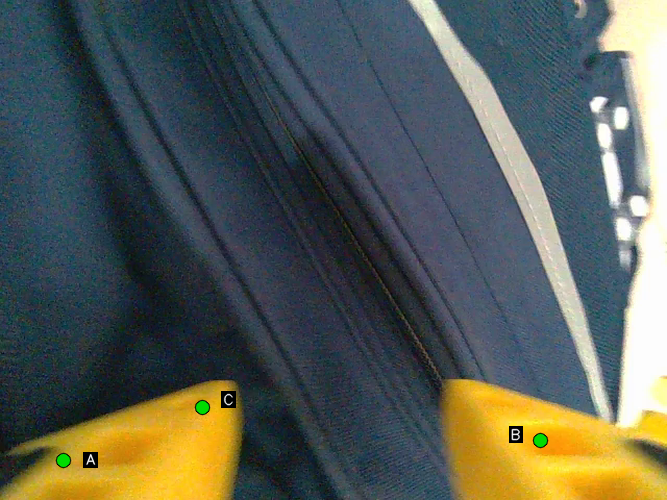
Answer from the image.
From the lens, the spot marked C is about 7.7 centimeters away.
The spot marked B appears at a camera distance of 7.2 centimeters.
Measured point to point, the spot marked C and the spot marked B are 6.2 centimeters apart.
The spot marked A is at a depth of 6.1 centimeters.
